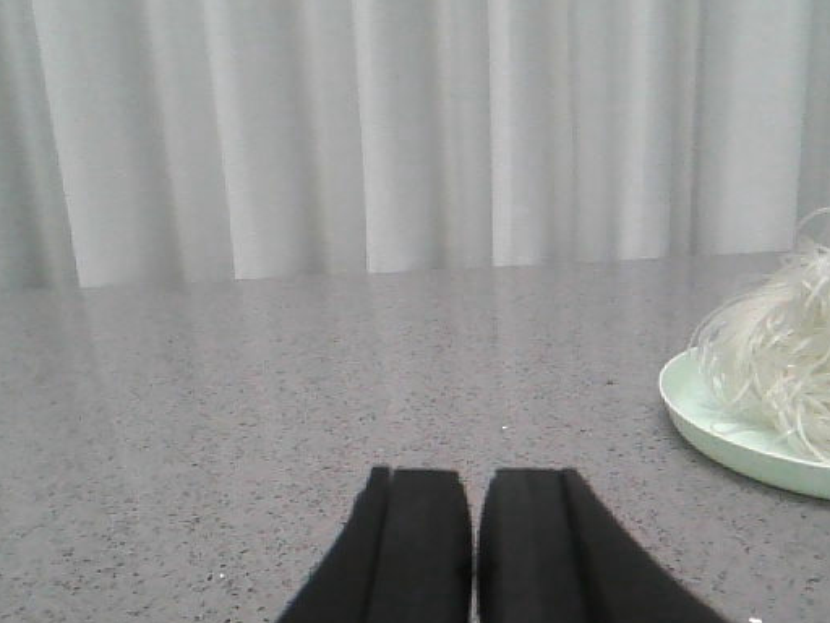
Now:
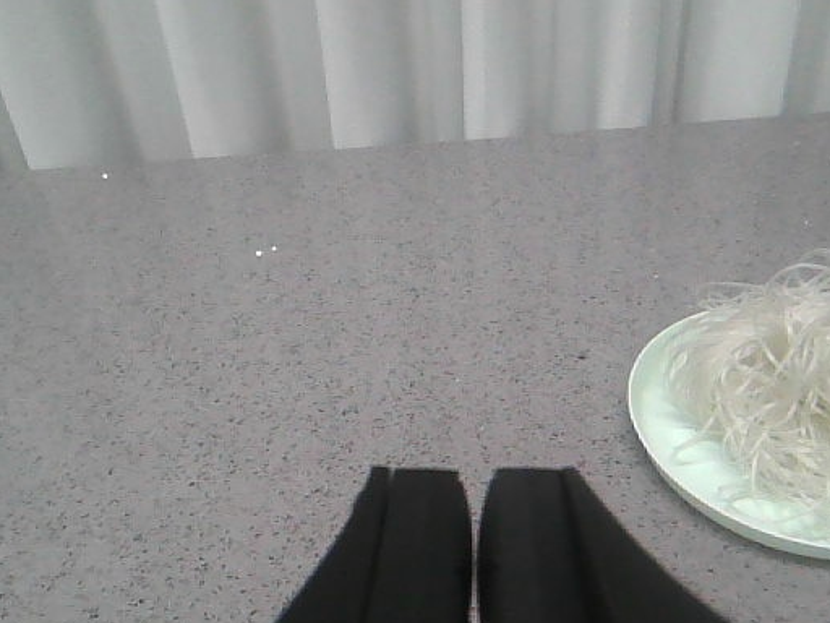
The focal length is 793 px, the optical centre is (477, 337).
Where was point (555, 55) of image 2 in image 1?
[576, 193]
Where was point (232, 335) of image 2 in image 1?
[253, 374]
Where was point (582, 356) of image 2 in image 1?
[610, 382]
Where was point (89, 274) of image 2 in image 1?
[121, 342]
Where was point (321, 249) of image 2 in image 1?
[349, 325]
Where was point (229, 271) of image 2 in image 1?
[257, 339]
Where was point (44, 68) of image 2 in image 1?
[111, 192]
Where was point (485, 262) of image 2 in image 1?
[510, 330]
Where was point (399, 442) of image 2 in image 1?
[417, 436]
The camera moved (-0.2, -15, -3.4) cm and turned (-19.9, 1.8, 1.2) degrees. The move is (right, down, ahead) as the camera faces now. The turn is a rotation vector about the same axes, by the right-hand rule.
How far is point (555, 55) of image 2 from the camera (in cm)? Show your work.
Same point in image 1: (576, 193)
Lens distortion: small
Without the rotation = (576, 193) rotated by (19.9, -1.8, -1.2) degrees = (556, -125)
Disparity in y = -125 - 55 = -180 px
Pixels from centre = -125 - 337 = -462 px
Depth = (focal length * move down - pixels from centre * move ahead) / disparity = (793 * (-15) - (-462) * (-3.4)) / (-180) = (-11895 - 1570.8) / (-180) = -13465.8 / (-180) = 74.8 cm
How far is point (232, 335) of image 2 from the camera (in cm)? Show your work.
Same point in image 1: (253, 374)
Lens distortion: small
Without the rotation = (253, 374) rotated by (19.9, -1.8, -1.2) degrees = (213, 95)
Disparity in y = 95 - 335 = -240 px
Pixels from centre = 95 - 337 = -242 px
Depth = (focal length * move down - pixels from centre * move ahead) / disparity = (793 * (-15) - (-242) * (-3.4)) / (-240) = (-11895 - 822.8) / (-240) = -12717.8 / (-240) = 53.0 cm
